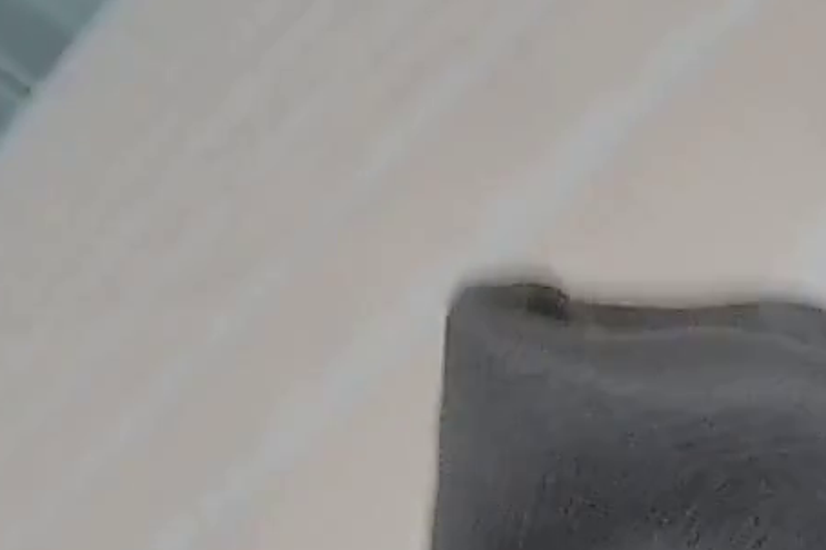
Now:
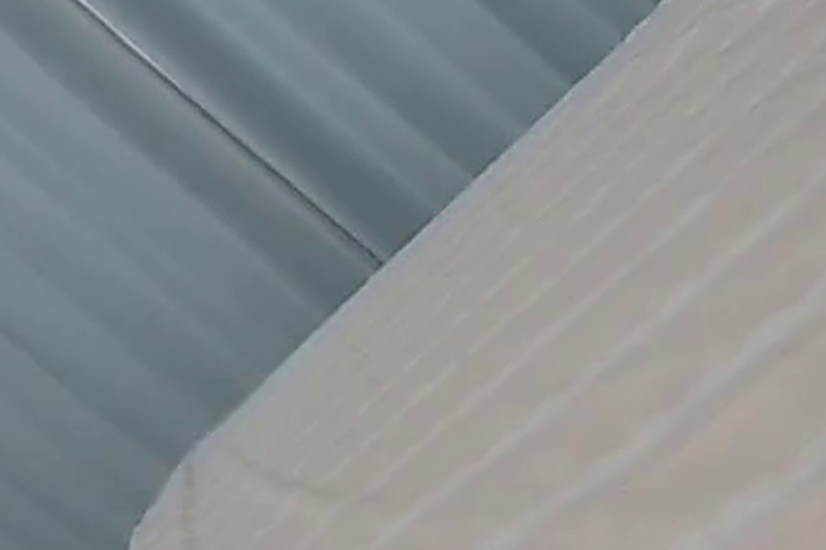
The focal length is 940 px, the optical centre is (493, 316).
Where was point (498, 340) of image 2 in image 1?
[110, 157]
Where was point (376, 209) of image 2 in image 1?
[20, 37]
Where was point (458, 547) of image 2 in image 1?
[69, 352]
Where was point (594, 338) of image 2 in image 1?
[178, 144]
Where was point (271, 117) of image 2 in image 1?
out of view
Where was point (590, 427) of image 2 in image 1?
[167, 225]
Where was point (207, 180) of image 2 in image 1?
out of view
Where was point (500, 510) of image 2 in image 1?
[99, 313]
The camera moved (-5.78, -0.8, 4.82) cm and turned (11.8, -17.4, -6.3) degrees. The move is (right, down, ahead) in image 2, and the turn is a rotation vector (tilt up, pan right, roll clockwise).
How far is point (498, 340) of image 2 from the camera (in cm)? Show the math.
Same point in image 1: (110, 157)
Lens distortion: too large to triangulate
Estimated depth ≈ 58.2 cm
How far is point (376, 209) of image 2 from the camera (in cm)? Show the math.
Same point in image 1: (20, 37)
Lens distortion: too large to triangulate
Estimated depth ≈ 145.5 cm
